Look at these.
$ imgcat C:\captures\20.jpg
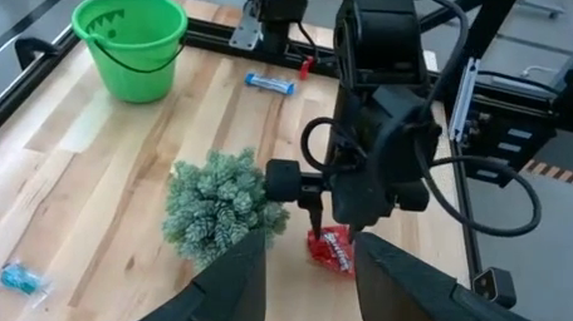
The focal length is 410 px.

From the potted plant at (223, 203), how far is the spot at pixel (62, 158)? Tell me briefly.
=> Around 307 mm, point to point.
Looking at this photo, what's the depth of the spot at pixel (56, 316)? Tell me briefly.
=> 439 mm, roughly.
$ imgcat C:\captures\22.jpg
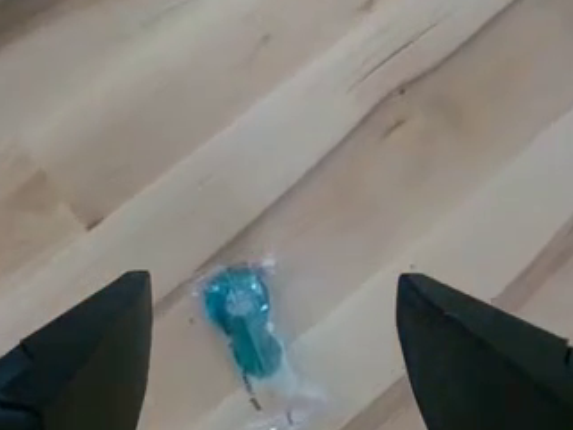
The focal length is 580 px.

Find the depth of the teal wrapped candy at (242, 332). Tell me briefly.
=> Somewhere near 229 mm.
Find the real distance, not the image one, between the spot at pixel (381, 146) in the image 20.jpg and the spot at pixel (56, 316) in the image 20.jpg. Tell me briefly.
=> Straight line: 398 mm.
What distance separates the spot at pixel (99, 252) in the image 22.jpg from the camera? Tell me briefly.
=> Estimated at 216 mm.
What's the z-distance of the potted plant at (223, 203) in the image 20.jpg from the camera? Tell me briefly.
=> Roughly 432 mm.
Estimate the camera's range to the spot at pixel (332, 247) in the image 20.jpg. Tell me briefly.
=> Somewhere near 536 mm.
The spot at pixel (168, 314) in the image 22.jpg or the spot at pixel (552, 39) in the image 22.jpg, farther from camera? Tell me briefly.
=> That would be the spot at pixel (552, 39) in the image 22.jpg.
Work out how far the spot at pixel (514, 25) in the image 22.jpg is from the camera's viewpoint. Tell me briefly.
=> Close to 260 mm.
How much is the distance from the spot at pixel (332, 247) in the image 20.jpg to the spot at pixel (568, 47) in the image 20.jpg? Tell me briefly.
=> Around 3260 mm.
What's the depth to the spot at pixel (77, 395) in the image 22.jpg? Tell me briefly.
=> It's about 65 mm away.
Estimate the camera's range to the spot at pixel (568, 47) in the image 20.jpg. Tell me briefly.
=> The camera is 2976 mm from the spot at pixel (568, 47) in the image 20.jpg.
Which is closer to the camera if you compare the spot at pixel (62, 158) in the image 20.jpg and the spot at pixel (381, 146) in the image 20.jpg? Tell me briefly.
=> Looks like the spot at pixel (381, 146) in the image 20.jpg.
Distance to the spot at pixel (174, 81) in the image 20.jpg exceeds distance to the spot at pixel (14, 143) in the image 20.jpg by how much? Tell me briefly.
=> Depth difference is 128 mm.
